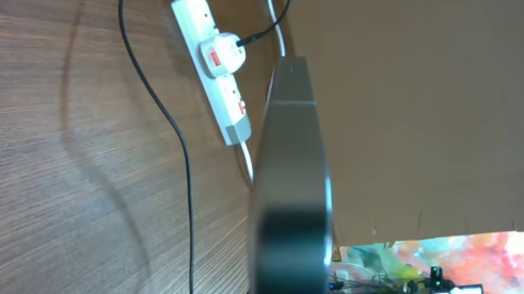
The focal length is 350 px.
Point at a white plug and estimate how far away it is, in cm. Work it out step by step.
Pixel: (223, 53)
Opposite edges: (215, 35), (232, 72)
Size in pixels = √((232 - 215)² + (72 - 35)²) = 41 px
Actual size ≈ 5.0 cm
Depth = focal length · actual size / size in pixels = 350 · 5.0 / 41 = 42.7 cm
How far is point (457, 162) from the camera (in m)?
0.807
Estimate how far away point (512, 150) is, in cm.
76.3
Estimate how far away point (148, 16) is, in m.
0.396
